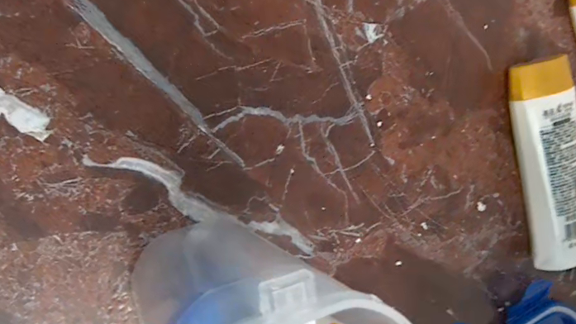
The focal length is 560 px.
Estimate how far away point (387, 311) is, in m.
0.17
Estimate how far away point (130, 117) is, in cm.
26.1
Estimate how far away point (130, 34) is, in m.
0.26
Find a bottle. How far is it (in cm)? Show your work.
Location: (540, 80)
Edges: (539, 61), (559, 270)
Size in pixels = √((559 − 539)² + (270 − 61)²) = 210 px
True size ≈ 11.8 cm
Distance = focal length × true size ÷ size in pixels = 560 × 11.8 ÷ 210 = 31.5 cm
